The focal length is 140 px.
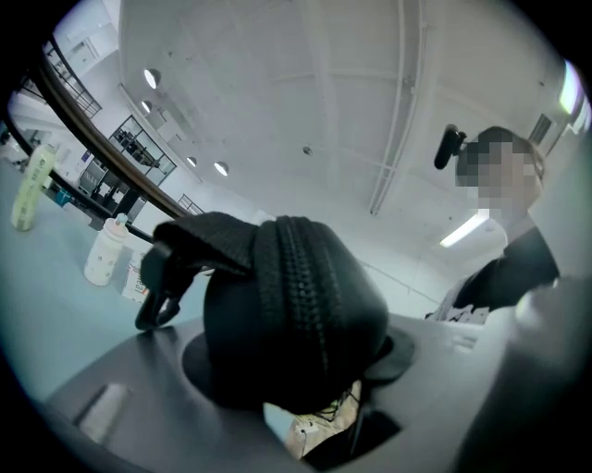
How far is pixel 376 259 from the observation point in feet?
9.917

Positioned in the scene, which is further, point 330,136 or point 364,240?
point 364,240

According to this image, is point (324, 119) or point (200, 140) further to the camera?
point (200, 140)

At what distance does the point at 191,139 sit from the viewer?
14.070ft

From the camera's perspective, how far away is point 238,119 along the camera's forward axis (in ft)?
10.079

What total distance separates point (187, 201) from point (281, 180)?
4866mm

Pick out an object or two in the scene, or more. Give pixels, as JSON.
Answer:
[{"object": "zipper", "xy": [302, 278]}, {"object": "clip", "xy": [159, 298]}]

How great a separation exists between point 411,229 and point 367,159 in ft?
6.963

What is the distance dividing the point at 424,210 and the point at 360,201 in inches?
64.45

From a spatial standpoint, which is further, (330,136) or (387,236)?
(387,236)

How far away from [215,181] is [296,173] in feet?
13.531

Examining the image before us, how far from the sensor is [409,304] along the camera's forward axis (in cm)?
244.7

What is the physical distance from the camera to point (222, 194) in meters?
5.368

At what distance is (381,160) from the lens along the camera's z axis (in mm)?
2241

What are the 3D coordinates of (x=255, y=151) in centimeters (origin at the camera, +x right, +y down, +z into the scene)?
(-144.6, -274.2, 401.2)

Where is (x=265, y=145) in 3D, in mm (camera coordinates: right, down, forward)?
(-1050, -2708, 3659)

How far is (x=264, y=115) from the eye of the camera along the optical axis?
8.834 feet

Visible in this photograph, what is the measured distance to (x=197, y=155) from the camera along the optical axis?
4874 mm
